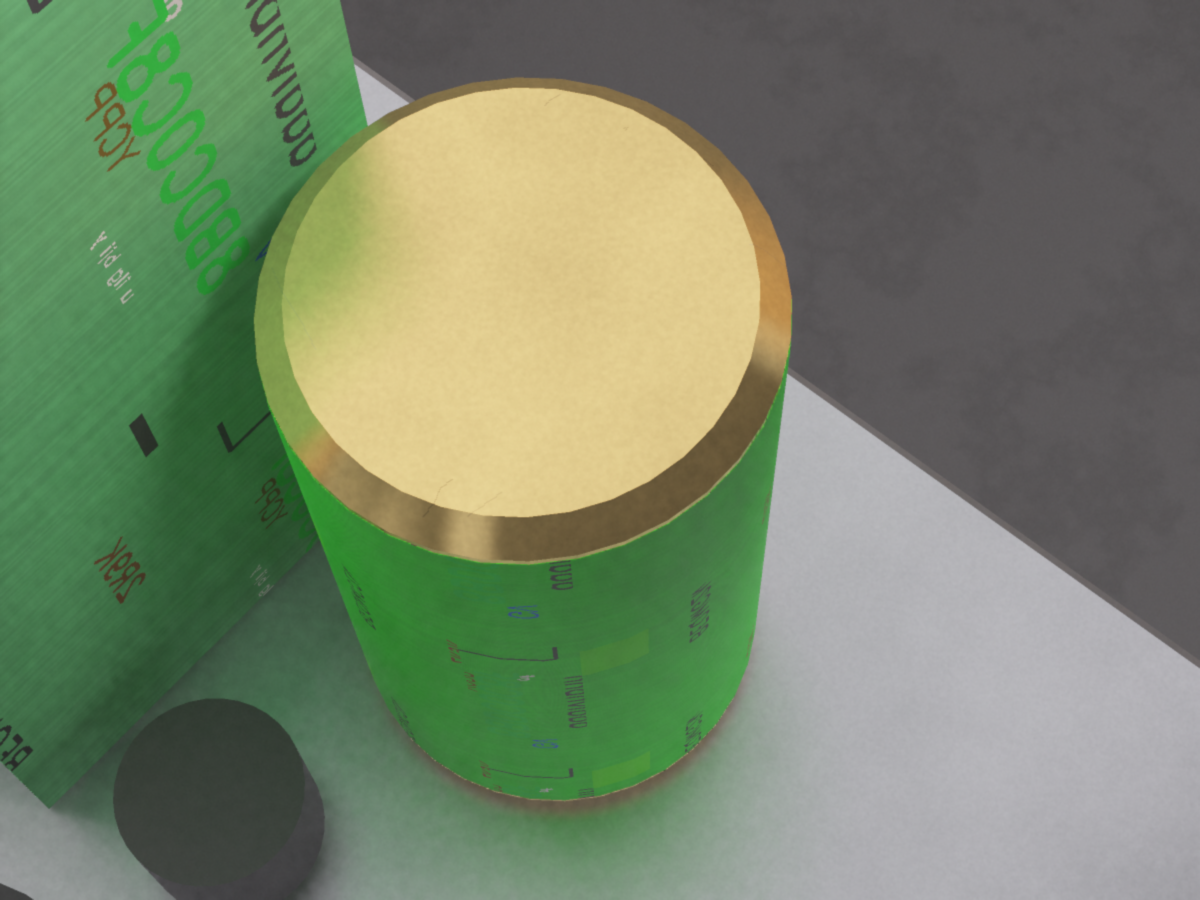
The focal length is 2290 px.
[INFO] closest to lens, the cylinder @ <219, 803> or the can @ <535, 422>: the can
[INFO] point <110, 635> z-depth: 35 centimeters
[INFO] point <633, 720> camera distance: 34 centimeters
[INFO] measured depth of point <666, 717>: 35 centimeters
